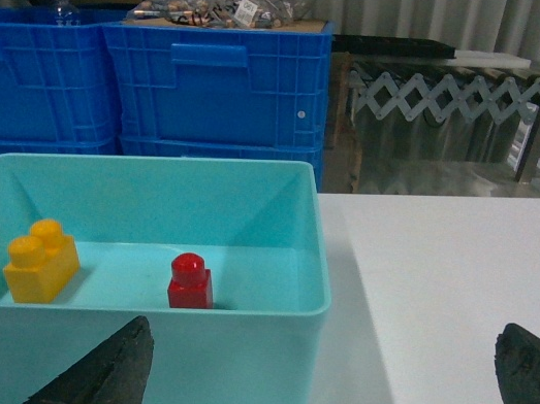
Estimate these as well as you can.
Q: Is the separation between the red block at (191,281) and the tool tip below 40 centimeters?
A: yes
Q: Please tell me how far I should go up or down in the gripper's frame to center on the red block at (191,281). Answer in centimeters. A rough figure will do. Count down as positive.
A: 11
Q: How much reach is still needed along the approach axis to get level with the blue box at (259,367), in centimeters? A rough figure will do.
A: 9
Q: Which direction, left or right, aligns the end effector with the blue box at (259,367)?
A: left
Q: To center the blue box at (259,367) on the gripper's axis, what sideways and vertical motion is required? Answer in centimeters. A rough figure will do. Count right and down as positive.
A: (-2, 10)
